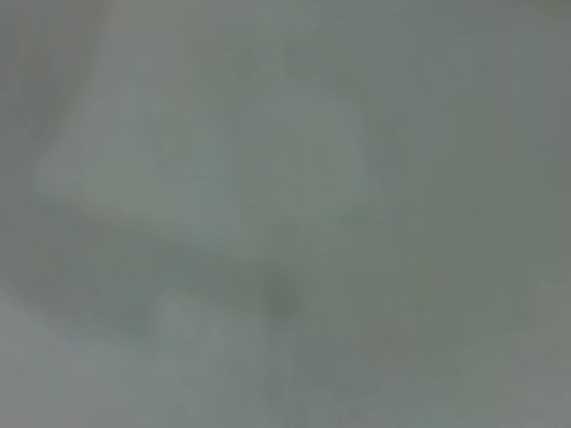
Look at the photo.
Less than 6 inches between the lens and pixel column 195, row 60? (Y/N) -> N
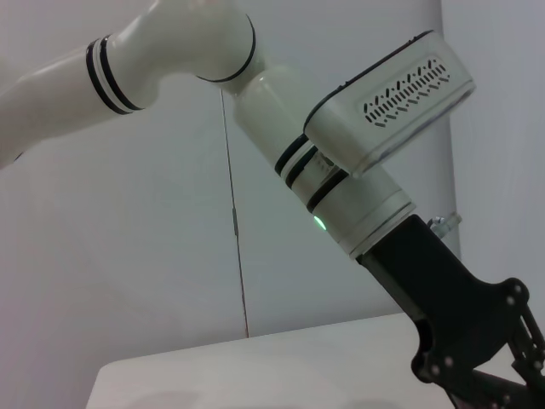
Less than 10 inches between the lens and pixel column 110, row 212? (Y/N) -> N
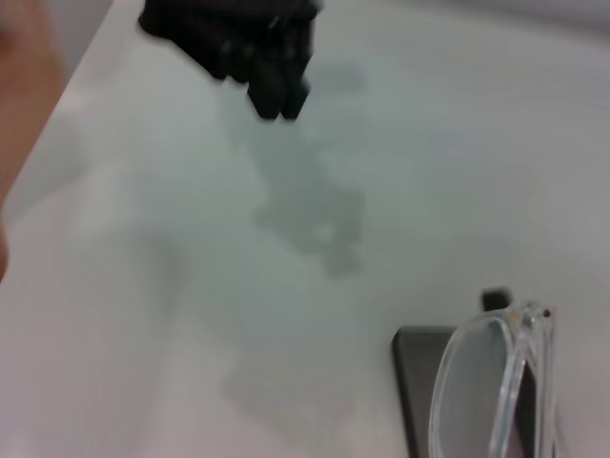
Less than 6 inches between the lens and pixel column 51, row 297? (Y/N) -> N
